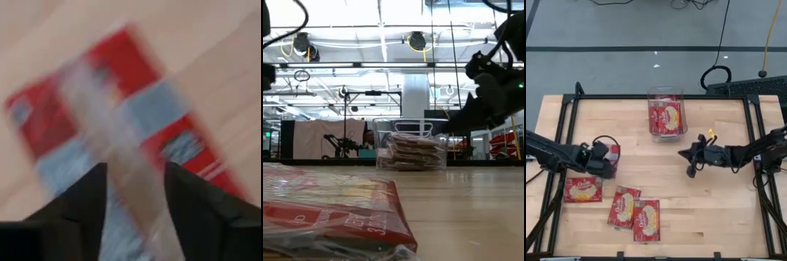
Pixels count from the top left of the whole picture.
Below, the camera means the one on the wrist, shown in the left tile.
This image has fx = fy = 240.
Q: Give the end-effector-frame move to the packet at x=119, y=109, all three parts.
A: 7 mm to the left; 17 mm up; 55 mm forward
